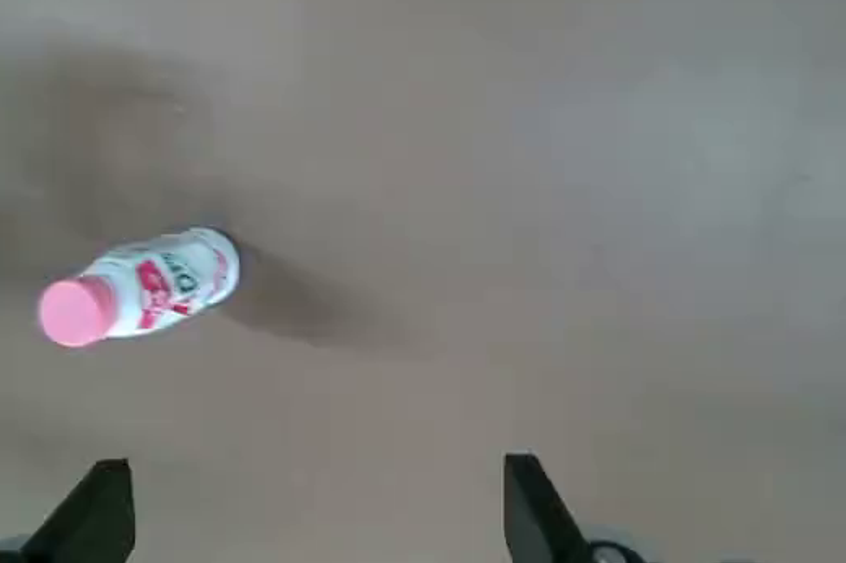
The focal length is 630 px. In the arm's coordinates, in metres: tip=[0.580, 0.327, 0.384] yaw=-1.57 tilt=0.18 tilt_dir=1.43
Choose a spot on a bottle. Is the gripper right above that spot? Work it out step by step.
Bottle: at (152, 285)
Going straight down, the gripper lands at: (429, 265)
Gap right in the image ≈ -0.164 m
Gap up in the image ≈ 0.006 m (as if seen from straight overhead; perspective puts the point's pixel below the landing spot)
Image right, in the arm's axes = (cos(yaw), sin(yaw)) = (cos(-1.57), sin(-1.57)) = (0.001, -1.000)
Image up, in the arm's axes = (-sin(yaw), cos(yaw)) = (1.000, 0.001)
Move = gap right · image right + gap up · image up = -0.164 · (0.001, -1.000) + 0.006 · (1.000, 0.001) = (0.006, 0.164) m
New position = tip + move = (0.580, 0.327) + (0.006, 0.164) = (0.586, 0.491) m
Distance to move = √(0.006² + 0.164²) = 0.164 m
Lined up (within 0.02 m)? 0.164 ≥ 0.02, so no
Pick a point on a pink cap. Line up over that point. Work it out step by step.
Pink cap: at (75, 306)
Going straight down, the gripper lands at: (429, 265)
Gap right in the image ≈ -0.184 m
Gap up in the image ≈ 0.001 m
Image right, in the arm's axes = (cos(yaw), sin(yaw)) = (cos(-1.57), sin(-1.57)) = (0.001, -1.000)
Image up, in the arm's axes = (-sin(yaw), cos(yaw)) = (1.000, 0.001)
Move = gap right · image right + gap up · image up = -0.184 · (0.001, -1.000) + 0.001 · (1.000, 0.001) = (0.001, 0.184) m
New position = tip + move = (0.580, 0.327) + (0.001, 0.184) = (0.581, 0.511) m
Distance to move = √(0.001² + 0.184²) = 0.184 m
Lined up before the move (within 0.02 m)? 0.184 ≥ 0.02, so no
